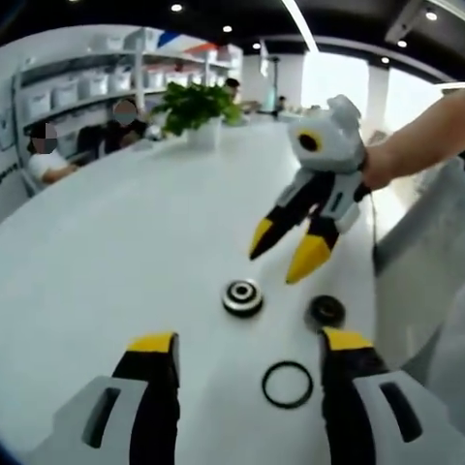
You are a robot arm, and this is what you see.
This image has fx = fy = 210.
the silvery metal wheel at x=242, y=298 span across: 40 millimetres
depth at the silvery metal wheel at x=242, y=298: 195 millimetres
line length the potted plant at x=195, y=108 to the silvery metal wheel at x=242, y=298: 723 millimetres
